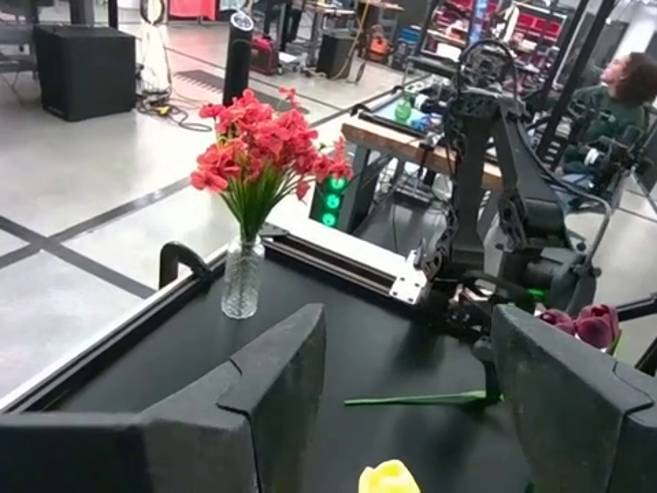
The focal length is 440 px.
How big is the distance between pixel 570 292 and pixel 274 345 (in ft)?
1.596

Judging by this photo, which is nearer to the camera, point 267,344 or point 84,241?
point 267,344

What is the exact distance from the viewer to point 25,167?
2660 millimetres

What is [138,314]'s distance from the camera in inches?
25.78

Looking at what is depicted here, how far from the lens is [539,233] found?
1.737 ft

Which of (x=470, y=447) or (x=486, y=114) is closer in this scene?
(x=470, y=447)

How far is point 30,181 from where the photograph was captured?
8.366ft

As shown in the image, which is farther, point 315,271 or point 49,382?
point 315,271

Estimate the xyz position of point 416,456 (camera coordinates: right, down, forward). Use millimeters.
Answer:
(112, 266, 548)

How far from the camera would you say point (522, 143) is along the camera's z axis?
59.4cm

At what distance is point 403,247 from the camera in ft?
7.437

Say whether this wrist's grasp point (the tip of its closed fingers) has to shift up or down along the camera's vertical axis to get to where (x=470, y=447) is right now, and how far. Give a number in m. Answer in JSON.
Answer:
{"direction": "down", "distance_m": 0.248}

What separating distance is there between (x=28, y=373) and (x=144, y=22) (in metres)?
3.457

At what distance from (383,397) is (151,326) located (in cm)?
34.6

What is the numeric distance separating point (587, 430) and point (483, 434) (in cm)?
60.6

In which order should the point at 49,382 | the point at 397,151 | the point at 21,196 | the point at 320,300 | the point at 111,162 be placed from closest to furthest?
the point at 49,382
the point at 320,300
the point at 397,151
the point at 21,196
the point at 111,162

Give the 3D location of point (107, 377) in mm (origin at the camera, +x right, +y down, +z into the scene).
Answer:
(-272, 162, 576)

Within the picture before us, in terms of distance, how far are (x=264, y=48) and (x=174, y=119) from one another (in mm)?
2200

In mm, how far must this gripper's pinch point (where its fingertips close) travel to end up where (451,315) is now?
704

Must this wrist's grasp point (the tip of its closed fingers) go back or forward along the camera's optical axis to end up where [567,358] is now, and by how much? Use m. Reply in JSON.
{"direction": "back", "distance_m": 0.037}

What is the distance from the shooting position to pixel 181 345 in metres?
0.640

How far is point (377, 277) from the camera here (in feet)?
2.807

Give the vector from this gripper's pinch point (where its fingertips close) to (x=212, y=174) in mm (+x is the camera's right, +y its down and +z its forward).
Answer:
(-147, -99, 397)

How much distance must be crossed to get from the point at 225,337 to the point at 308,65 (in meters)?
5.884

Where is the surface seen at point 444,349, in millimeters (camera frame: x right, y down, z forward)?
(195, 174, 728)

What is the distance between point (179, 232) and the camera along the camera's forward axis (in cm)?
241.9

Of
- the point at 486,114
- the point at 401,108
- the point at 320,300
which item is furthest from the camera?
the point at 401,108
